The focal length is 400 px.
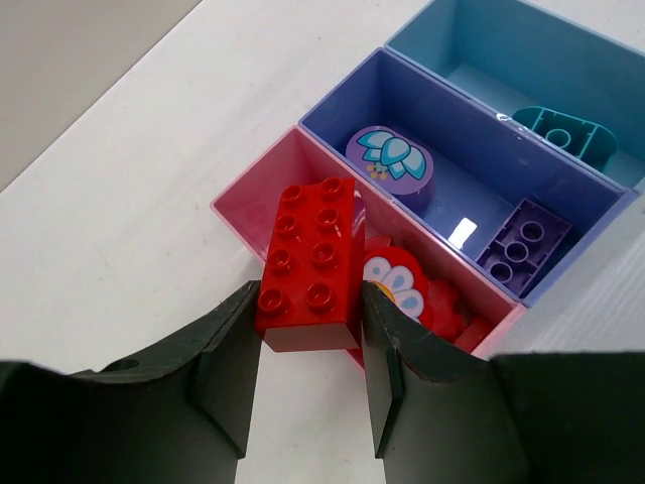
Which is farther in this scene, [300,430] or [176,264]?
[176,264]

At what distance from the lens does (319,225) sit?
13.9 centimetres

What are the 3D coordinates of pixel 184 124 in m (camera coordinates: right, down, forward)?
(-0.132, -0.116, 0.369)

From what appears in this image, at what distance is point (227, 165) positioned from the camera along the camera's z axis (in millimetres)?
338

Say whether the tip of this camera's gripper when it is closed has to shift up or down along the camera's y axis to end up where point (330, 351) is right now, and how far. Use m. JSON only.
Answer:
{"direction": "down", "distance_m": 0.053}

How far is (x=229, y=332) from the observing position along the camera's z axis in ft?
0.31

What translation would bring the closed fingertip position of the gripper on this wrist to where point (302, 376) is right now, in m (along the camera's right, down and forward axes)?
(-0.009, 0.069, 0.111)

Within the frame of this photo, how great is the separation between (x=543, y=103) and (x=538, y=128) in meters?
0.06

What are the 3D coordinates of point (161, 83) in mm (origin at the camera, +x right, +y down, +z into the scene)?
(-166, -167, 397)

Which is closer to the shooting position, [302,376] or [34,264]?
[302,376]

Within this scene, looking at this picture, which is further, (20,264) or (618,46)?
(20,264)

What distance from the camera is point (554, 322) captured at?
0.771 ft

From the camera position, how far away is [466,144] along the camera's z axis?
0.827 feet

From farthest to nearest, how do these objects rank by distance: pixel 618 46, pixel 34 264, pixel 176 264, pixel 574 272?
pixel 34 264, pixel 176 264, pixel 574 272, pixel 618 46

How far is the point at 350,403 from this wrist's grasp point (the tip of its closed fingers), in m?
0.13

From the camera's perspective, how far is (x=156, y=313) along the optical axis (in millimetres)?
305

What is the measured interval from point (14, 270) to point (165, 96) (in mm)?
215

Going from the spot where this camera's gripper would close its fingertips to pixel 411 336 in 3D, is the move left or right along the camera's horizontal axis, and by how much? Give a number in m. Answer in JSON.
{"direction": "right", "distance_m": 0.026}

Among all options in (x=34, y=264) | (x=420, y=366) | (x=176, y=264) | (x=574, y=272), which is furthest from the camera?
(x=34, y=264)

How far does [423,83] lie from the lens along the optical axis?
238 mm

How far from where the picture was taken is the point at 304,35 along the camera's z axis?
14.57 inches

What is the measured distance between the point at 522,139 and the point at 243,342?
0.18 meters

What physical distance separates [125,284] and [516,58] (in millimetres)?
340

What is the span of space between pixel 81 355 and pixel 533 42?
39.5 centimetres

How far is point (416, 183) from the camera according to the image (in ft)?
0.82

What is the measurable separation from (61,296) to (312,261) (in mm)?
303

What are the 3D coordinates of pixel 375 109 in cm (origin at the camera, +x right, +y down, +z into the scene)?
(3.6, -10.0, 28.5)
